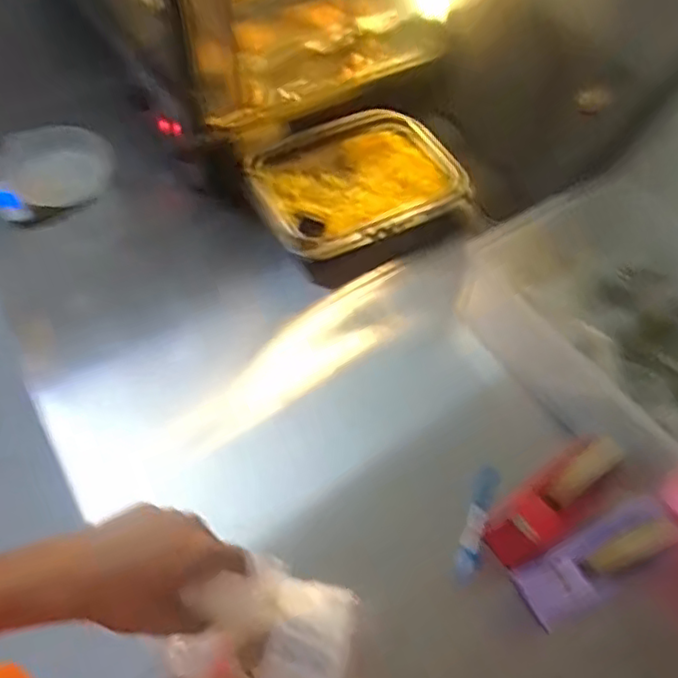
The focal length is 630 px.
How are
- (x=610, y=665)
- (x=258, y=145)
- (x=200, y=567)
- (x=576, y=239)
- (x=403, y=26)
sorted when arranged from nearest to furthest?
(x=200, y=567), (x=610, y=665), (x=576, y=239), (x=258, y=145), (x=403, y=26)

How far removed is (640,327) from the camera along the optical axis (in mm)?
875

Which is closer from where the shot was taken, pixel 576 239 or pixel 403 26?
pixel 576 239

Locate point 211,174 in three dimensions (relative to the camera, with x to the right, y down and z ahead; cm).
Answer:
(-23.0, -29.7, 113.3)

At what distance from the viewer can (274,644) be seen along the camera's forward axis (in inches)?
18.79

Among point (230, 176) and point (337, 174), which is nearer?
point (337, 174)

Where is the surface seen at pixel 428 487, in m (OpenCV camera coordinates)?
(0.133, 0.220, 0.931)

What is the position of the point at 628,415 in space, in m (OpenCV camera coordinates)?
(0.357, 0.094, 0.774)

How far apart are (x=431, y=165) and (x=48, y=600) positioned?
842mm

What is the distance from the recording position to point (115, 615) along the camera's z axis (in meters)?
0.41

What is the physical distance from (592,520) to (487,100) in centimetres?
88.7

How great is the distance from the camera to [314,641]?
0.47 metres

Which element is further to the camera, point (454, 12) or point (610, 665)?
point (454, 12)

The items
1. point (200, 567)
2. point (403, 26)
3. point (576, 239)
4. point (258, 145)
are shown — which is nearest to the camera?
point (200, 567)

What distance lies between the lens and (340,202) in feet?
3.21

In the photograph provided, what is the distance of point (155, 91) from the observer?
1200 mm

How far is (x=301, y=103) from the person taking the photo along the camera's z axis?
0.95 m

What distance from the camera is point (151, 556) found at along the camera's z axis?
43.7 centimetres

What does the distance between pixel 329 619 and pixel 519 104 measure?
3.577 feet

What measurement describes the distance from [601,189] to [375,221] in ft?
1.01

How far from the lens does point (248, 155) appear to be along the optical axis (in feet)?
3.12

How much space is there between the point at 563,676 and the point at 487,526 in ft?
0.58

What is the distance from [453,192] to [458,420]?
34.0 centimetres
